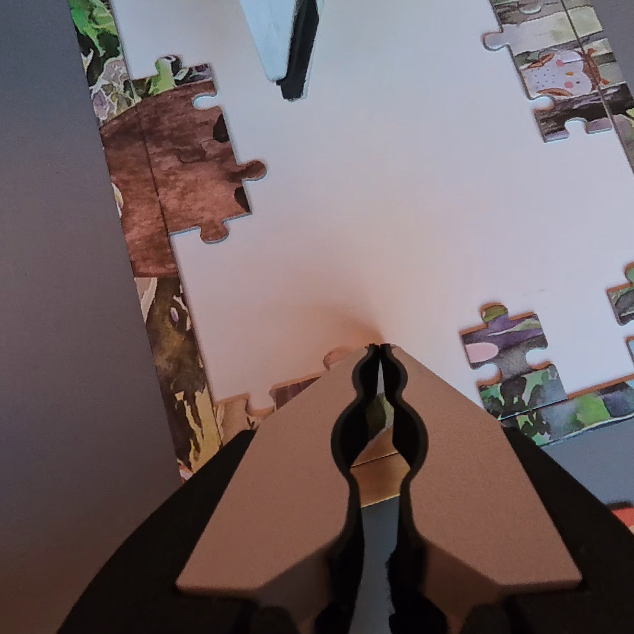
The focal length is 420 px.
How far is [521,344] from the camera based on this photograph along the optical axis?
148mm

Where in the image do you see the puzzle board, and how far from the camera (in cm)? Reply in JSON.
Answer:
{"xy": [373, 210], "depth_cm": 17.3}

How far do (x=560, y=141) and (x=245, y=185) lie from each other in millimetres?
130

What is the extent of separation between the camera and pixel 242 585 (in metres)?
0.06

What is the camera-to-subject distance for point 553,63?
0.612 ft

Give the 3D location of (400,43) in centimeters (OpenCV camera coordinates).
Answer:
(3.8, -11.2, 19.7)

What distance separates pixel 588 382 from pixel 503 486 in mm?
97

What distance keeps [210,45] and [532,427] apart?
201mm

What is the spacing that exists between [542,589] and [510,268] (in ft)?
0.42

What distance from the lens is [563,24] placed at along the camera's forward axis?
0.634 feet

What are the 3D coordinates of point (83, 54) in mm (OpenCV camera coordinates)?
(-89, -101, 207)

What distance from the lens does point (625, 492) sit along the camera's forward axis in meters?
0.13

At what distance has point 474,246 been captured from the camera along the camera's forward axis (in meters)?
0.16

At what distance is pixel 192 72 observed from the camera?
0.20 m

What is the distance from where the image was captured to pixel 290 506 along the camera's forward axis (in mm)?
74
